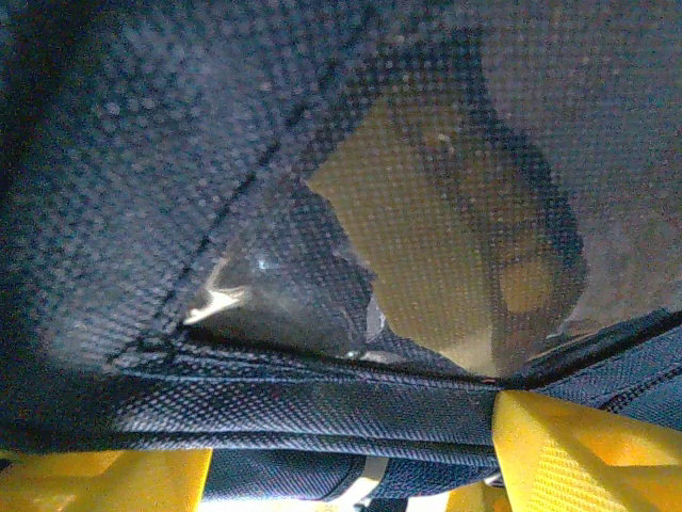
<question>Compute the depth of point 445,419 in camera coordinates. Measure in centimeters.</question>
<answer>About 9.8 centimeters</answer>
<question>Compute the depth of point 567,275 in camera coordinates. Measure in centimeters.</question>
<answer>About 8.2 centimeters</answer>
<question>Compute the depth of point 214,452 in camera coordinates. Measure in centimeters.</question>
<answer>About 9.2 centimeters</answer>
